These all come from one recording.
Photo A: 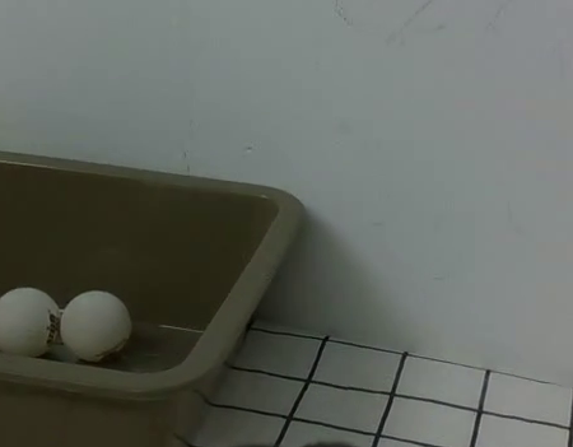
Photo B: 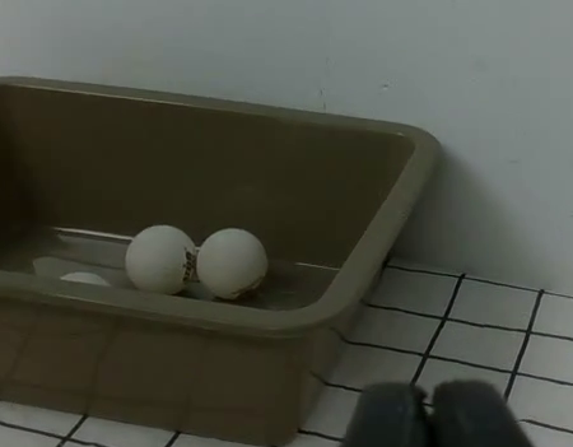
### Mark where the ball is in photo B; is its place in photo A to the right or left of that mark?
left

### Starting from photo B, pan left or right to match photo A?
right

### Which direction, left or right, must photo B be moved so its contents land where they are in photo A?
left

